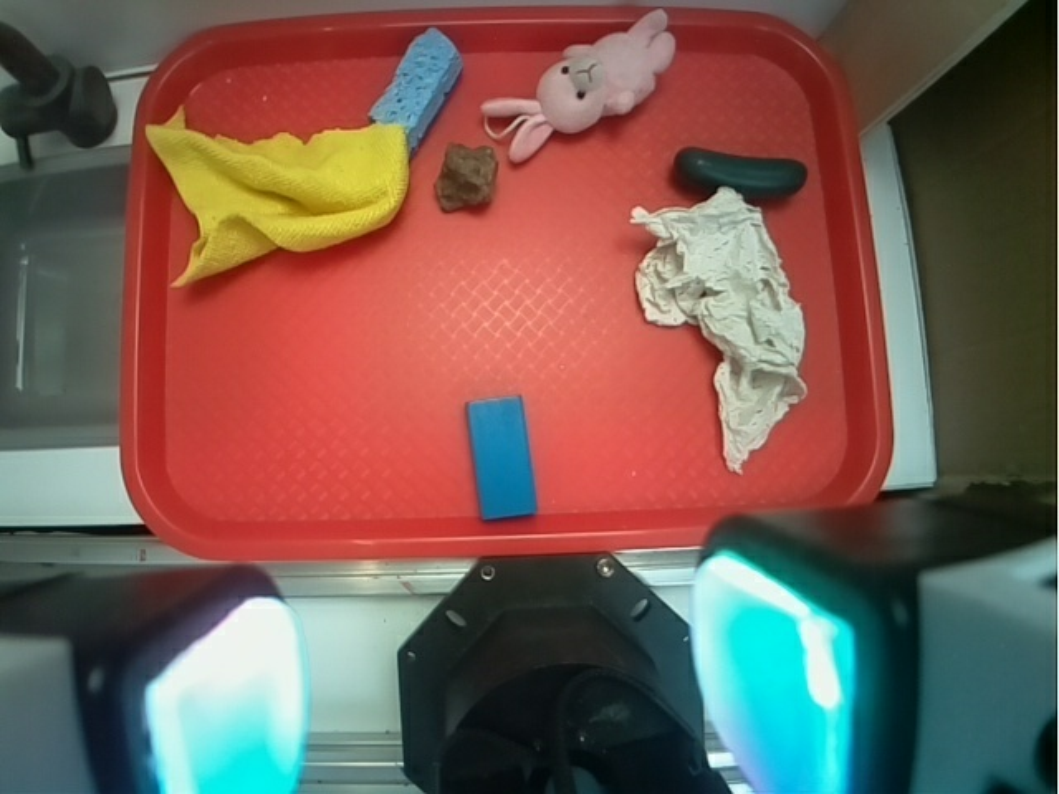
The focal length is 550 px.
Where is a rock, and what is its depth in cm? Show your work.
Location: (467, 177)
Endpoints: (464, 208), (468, 147)
Size in pixels = √((468 - 464)² + (208 - 147)²) = 61 px
Physical size ≈ 3.1 cm
Distance = focal length × physical size / size in pixels = 550 × 3.1 / 61 = 28.0 cm
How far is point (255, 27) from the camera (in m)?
0.288
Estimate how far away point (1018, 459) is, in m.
0.242
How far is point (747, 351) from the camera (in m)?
0.262
